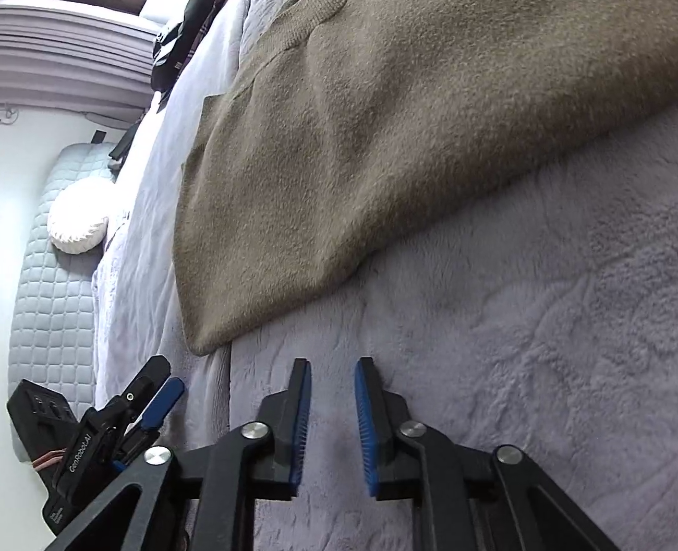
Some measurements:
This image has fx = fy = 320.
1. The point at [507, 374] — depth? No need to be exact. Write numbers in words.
Eight centimetres
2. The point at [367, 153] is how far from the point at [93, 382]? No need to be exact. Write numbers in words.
One hundred twenty-six centimetres
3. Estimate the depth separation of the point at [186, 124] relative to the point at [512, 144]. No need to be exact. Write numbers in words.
Thirty-three centimetres
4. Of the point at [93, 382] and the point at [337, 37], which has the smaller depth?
The point at [337, 37]
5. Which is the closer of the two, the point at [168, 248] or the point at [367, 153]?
The point at [367, 153]
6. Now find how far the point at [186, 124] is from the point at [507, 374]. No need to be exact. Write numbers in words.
Fifty centimetres
